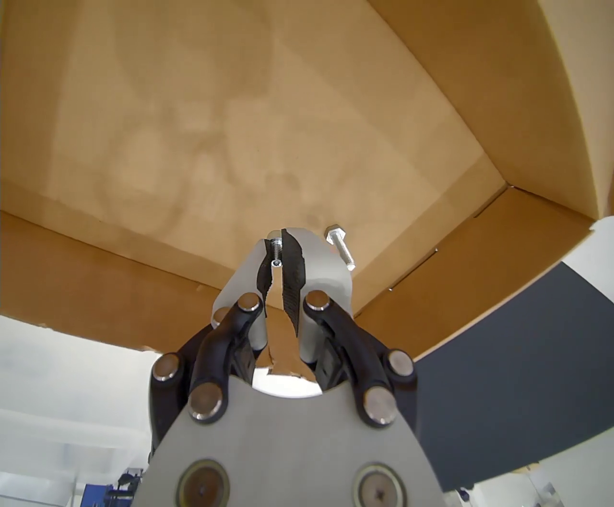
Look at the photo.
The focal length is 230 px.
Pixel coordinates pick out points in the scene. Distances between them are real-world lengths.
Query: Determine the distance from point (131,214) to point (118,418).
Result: I'd say 376 mm.
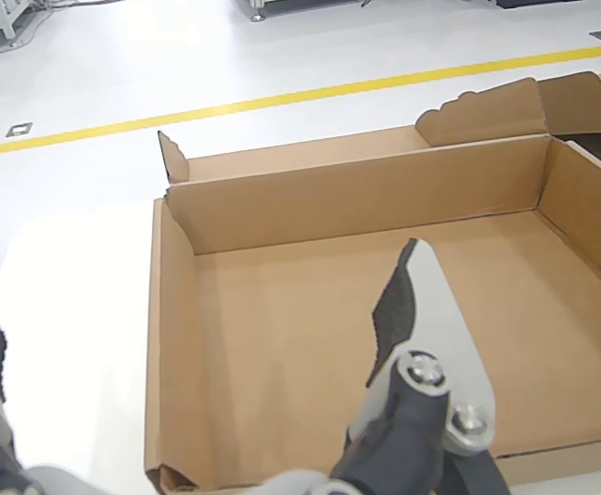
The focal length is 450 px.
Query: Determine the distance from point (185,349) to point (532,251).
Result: I'd say 276 mm.
